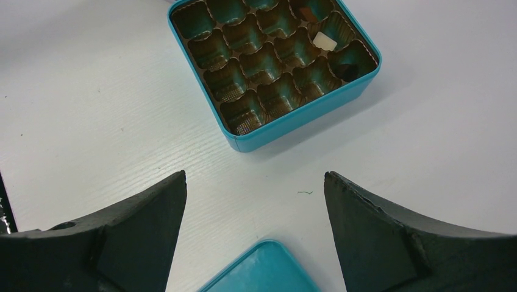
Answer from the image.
How deep is the teal box at pixel (275, 81) relative to the fingertips, in the gripper's pointing direction, in centimeters? 16 cm.
quick check: the teal box at pixel (275, 81) left or right of the tool tip Right.
